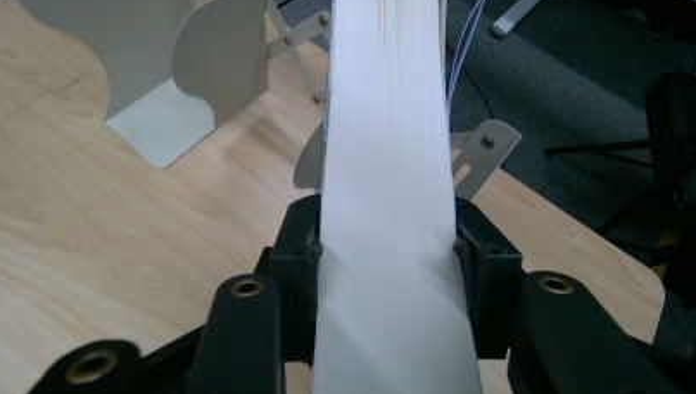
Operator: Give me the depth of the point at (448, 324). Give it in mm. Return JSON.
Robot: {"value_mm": 75}
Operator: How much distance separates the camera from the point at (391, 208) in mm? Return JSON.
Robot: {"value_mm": 85}
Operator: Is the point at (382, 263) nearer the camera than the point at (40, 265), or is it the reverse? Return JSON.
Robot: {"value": "point at (382, 263)"}
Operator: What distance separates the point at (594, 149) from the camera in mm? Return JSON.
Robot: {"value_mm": 1044}
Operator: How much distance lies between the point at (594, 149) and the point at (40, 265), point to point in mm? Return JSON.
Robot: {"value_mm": 1215}
